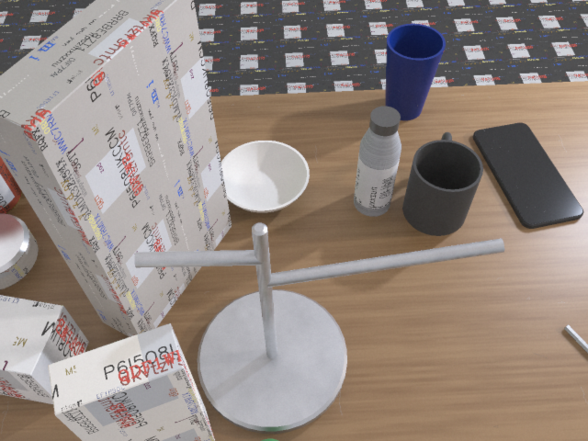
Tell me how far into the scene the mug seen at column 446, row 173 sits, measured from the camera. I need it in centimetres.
It's 68.3 cm away.
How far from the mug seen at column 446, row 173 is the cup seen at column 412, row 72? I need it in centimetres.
Around 13.0 cm.
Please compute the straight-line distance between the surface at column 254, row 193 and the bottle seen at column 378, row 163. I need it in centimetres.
16.6 cm or so.
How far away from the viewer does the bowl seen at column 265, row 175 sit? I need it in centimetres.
It's 71.8 cm away.
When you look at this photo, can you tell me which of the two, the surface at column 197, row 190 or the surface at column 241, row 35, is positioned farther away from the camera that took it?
The surface at column 241, row 35, by depth.
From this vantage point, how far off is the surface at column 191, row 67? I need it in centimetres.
It's roughly 47.3 cm from the lens.
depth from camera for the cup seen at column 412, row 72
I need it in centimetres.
Its depth is about 70.1 cm.
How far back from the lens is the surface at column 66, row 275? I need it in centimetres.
64.2 cm, roughly.
